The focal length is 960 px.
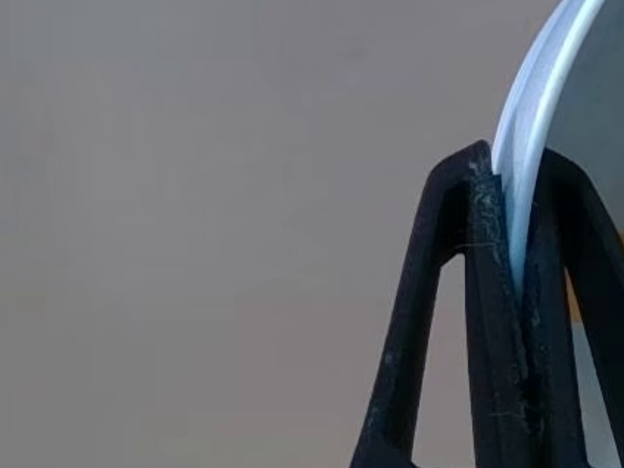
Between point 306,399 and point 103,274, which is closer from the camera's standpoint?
point 306,399

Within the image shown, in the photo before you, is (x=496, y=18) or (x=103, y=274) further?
(x=103, y=274)

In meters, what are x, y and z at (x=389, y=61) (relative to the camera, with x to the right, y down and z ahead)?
(0.017, -0.038, 0.207)

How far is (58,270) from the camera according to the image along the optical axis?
0.27 m

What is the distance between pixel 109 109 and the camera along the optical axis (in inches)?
10.56

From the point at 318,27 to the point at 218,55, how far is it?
0.117 feet

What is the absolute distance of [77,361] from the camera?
0.27 meters

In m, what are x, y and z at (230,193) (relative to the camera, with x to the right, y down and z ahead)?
(-0.019, -0.010, 0.242)

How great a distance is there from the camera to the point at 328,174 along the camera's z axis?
206 mm

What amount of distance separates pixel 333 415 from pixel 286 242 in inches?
1.59

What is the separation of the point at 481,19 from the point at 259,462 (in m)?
0.11

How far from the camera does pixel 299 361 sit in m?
0.21

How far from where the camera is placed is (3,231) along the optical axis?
276 mm

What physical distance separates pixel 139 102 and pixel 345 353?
97 mm

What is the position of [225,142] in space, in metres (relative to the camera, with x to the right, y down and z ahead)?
(-0.021, -0.024, 0.250)

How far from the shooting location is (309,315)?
0.684ft

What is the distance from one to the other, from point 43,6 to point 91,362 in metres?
0.10

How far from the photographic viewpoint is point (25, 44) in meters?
0.28

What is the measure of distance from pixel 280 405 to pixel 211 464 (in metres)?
0.03

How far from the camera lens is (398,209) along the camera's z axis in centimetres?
21.4
